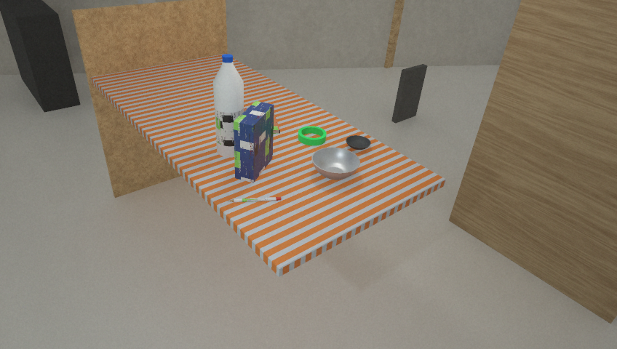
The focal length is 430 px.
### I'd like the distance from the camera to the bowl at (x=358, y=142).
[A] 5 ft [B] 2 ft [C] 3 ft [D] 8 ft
[A]

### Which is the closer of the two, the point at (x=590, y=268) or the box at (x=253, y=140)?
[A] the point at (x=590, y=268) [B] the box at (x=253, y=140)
[B]

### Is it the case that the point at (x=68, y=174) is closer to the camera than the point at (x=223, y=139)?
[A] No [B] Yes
[A]

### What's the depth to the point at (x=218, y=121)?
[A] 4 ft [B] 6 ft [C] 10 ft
[A]

